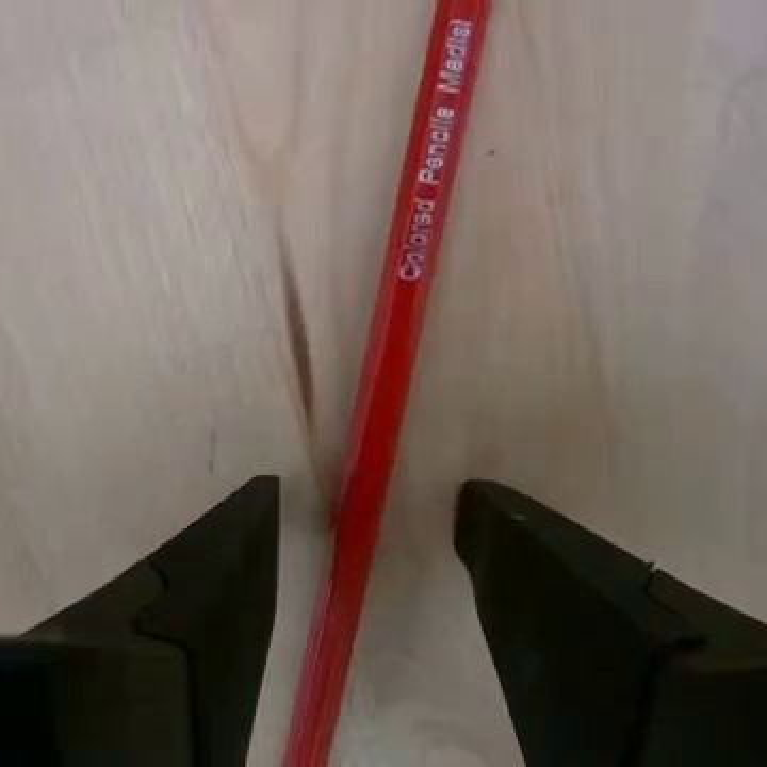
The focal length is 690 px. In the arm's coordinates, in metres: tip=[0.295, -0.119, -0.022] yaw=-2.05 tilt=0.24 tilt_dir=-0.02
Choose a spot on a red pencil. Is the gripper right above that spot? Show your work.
Red pencil: at (371, 433)
Spot straight below the gripper: (377, 511)
Gap right in the image ≈ -0.001 m
Gap up in the image ≈ 0.015 m
Image right, in the arm's axes = (cos(yaw), sin(yaw)) = (cos(-2.05), sin(-2.05)) = (-0.461, -0.887)
Image up, in the arm's axes = (-sin(yaw), cos(yaw)) = (0.887, -0.461)
Move = gap right · image right + gap up · image up = -0.001 · (-0.461, -0.887) + 0.015 · (0.887, -0.461) = (0.014, -0.006) m
Target = tip + move = (0.295, -0.119) + (0.014, -0.006) = (0.309, -0.125) m
Distance to move = √(0.014² + (-0.006)²) = 0.015 m
Lined up (within 0.02 m)? 0.015 < 0.02, so yes
